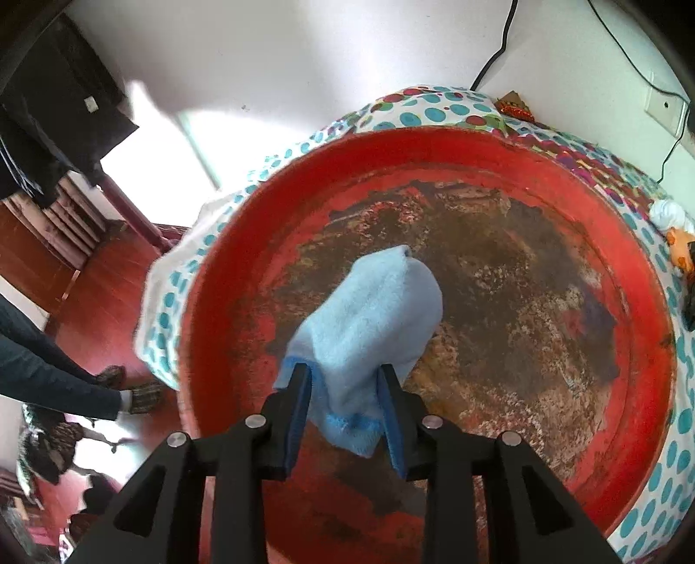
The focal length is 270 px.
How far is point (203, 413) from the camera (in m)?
0.111
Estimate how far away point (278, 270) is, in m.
0.184
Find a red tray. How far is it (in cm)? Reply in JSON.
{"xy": [474, 202], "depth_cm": 18.7}
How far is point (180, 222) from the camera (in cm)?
105.7
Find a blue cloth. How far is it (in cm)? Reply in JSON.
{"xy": [382, 316], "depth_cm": 11.3}
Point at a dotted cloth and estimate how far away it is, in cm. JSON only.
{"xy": [464, 110], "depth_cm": 23.2}
